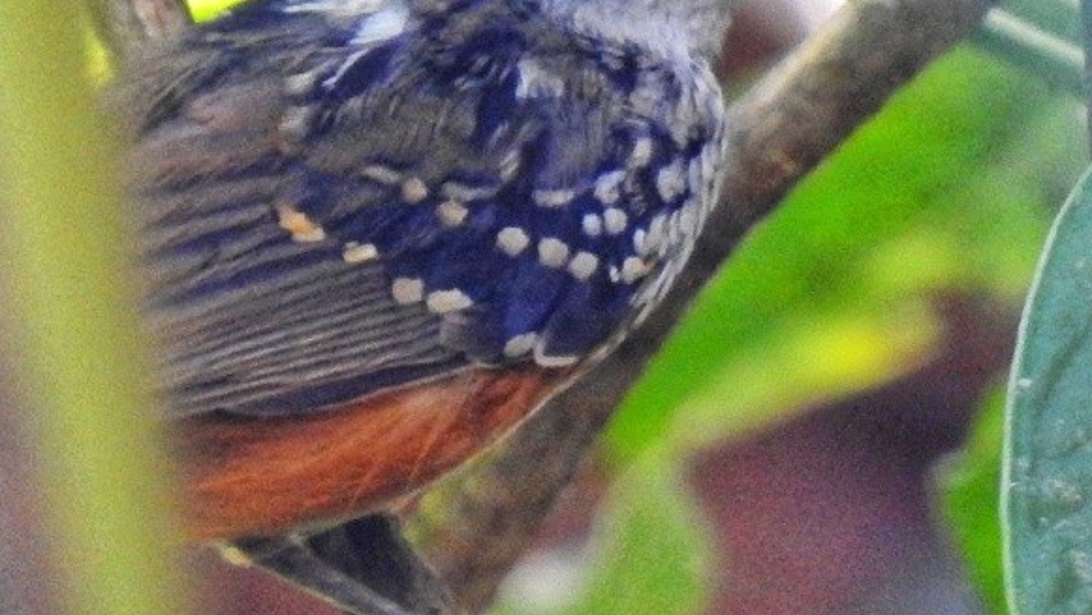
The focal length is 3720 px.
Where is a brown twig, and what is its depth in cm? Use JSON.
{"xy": [754, 187], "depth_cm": 31.7}
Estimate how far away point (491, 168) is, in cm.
29.9
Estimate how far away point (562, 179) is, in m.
0.30
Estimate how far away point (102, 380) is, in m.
0.17
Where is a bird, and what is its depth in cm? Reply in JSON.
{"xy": [450, 145], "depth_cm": 29.8}
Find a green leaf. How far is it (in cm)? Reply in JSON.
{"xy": [865, 258], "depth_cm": 34.9}
